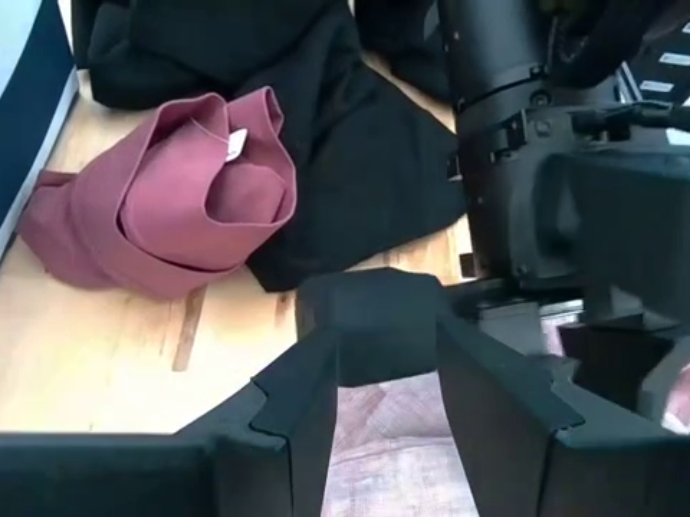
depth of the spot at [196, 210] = 9.9 inches.
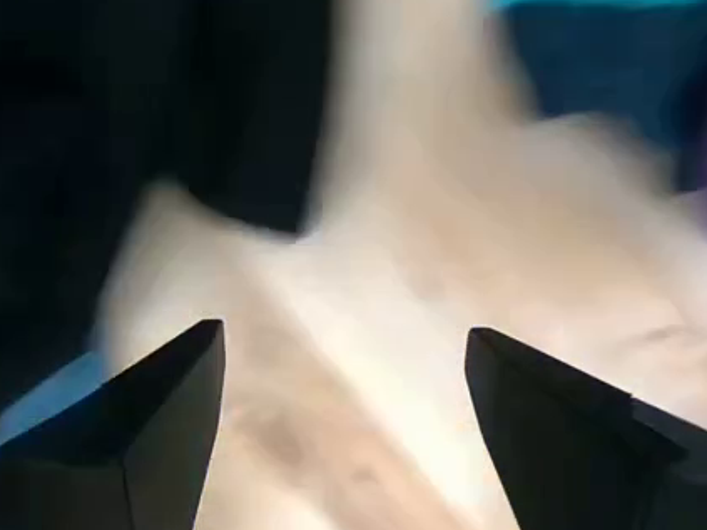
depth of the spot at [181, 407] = 2.9 inches.
